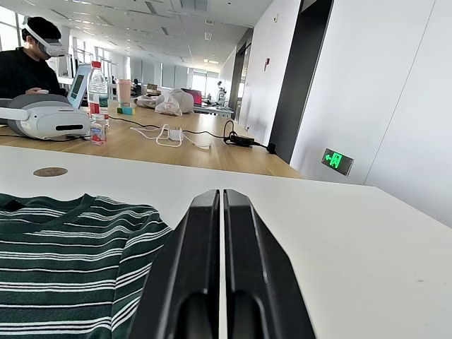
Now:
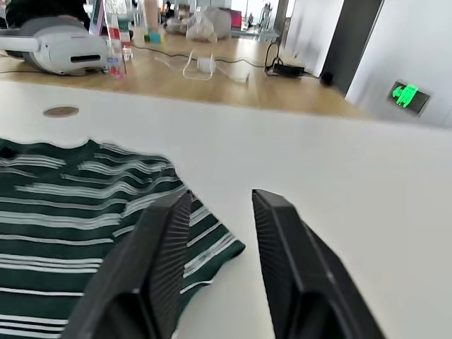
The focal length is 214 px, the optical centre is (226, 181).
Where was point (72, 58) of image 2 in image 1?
[57, 127]
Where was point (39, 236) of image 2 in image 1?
[54, 267]
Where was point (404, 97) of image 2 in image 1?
[334, 160]
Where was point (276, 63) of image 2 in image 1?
[232, 135]
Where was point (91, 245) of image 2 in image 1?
[100, 271]
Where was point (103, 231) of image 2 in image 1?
[108, 260]
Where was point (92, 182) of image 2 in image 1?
[92, 226]
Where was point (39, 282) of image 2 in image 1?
[61, 298]
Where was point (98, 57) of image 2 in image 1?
[81, 126]
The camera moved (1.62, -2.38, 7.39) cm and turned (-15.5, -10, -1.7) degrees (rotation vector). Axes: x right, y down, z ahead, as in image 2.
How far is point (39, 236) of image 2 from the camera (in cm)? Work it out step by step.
Same point in image 1: (54, 267)
Lens distortion: small
Without the rotation = (54, 267) rotated by (15.5, 10, 1.7) degrees = (115, 196)
Disparity in x = 115 - 39 = 76 px
Pixels from centre = 115 - 226 = -111 px
Depth = (focal length × move right - pixels from centre × move ahead) / disparity = (214 × 1.62 - (-111) × 7.39) / 76 = (346.68 - (-820.29)) / 76 = 1166.97 / 76 = 15.4 cm
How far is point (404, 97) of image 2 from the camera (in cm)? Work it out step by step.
Same point in image 1: (334, 160)
Lens distortion: small
Without the rotation = (334, 160) rotated by (15.5, 10, 1.7) degrees = (398, 96)
Disparity in x = 398 - 404 = -6 px, too small to triangulate
Depth ≈ 127.6 cm
